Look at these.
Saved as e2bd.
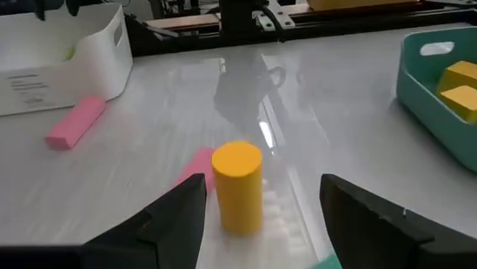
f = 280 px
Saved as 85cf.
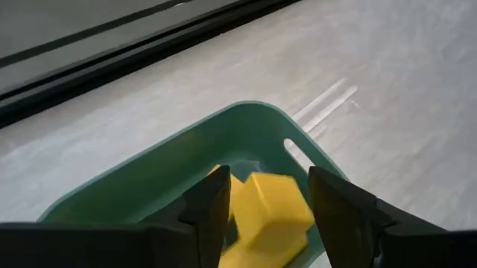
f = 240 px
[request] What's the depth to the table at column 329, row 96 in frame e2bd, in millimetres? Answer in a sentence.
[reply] Along the camera's viewing axis, the table at column 329, row 96 in frame e2bd is 322 millimeters out.
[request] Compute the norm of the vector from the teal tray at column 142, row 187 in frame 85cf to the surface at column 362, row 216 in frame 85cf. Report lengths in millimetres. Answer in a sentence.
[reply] The real-world distance between the teal tray at column 142, row 187 in frame 85cf and the surface at column 362, row 216 in frame 85cf is approximately 134 millimeters.
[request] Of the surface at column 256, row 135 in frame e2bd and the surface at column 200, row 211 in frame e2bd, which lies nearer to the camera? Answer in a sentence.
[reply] Comparing the surface at column 256, row 135 in frame e2bd and the surface at column 200, row 211 in frame e2bd, the smaller distance from the camera belongs to the surface at column 200, row 211 in frame e2bd.
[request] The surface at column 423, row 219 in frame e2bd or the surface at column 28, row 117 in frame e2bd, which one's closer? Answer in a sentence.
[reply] Of the two, the surface at column 28, row 117 in frame e2bd and the surface at column 423, row 219 in frame e2bd, the one nearest the camera is the surface at column 423, row 219 in frame e2bd.
